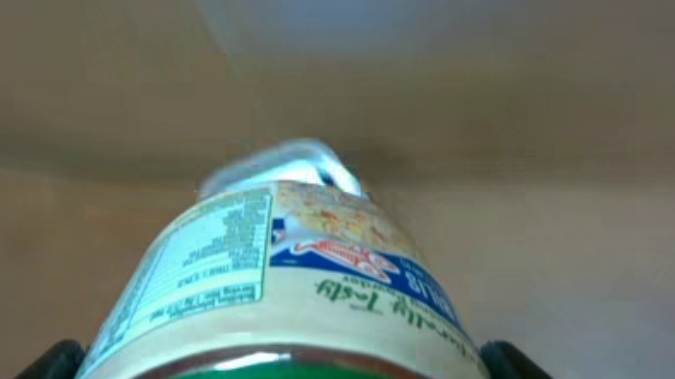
> Work out whether the green-lidded jar at x=270, y=283 or point x=157, y=180 is the more distant one.
point x=157, y=180
> Judging from the image, how far is point x=583, y=38 from the green-lidded jar at x=270, y=283?
about 23.6 cm
> distance camera point x=579, y=124
about 31.7 cm
> Range to point x=36, y=14?
about 32.9 cm
> What's the additional depth of point x=6, y=148 compared with point x=36, y=311?
about 7.4 cm
> Would you say point x=583, y=38 lies more than 60 cm from where the camera is?
no
> Would you say point x=263, y=355 sits under 10 cm away from the camera?
yes
> What's the length of the vector from point x=579, y=124 to point x=36, y=311?
about 41.2 cm
